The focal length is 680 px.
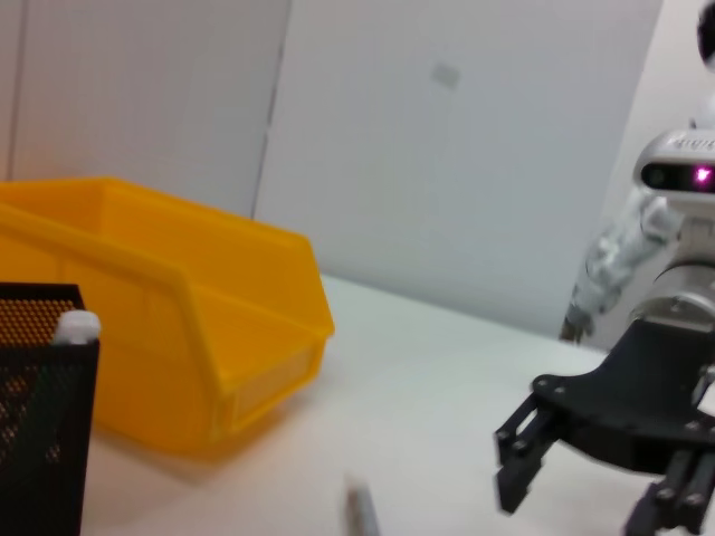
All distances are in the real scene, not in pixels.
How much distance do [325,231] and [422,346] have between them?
0.820 feet

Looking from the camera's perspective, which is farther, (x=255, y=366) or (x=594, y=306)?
(x=594, y=306)

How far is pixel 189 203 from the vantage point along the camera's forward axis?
0.511 metres

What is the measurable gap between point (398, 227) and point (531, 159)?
0.173 metres

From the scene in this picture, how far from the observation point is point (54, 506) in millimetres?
287

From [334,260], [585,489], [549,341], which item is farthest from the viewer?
[334,260]

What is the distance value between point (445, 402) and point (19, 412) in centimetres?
35.1

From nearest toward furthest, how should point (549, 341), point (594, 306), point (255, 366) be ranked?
point (255, 366) → point (549, 341) → point (594, 306)

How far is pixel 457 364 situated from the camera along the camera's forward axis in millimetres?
638

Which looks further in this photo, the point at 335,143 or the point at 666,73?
the point at 666,73

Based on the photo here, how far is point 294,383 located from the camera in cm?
45.2

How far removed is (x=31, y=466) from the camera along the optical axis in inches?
10.89

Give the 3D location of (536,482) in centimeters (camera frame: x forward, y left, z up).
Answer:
(45.4, -12.4, -14.0)

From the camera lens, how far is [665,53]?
226.6 cm

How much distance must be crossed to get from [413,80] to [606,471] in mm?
482

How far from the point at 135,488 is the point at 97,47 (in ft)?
1.081

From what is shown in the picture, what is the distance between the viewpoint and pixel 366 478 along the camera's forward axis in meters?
0.418

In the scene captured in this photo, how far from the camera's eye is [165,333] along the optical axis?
371 mm

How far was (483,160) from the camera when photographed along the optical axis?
0.788m

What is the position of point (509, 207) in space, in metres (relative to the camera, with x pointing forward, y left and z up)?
(0.793, -0.186, 0.075)

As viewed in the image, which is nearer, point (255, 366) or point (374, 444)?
point (255, 366)

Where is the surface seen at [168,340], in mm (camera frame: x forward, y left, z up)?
(371, 99, -38)

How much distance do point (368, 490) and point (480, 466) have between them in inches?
4.29
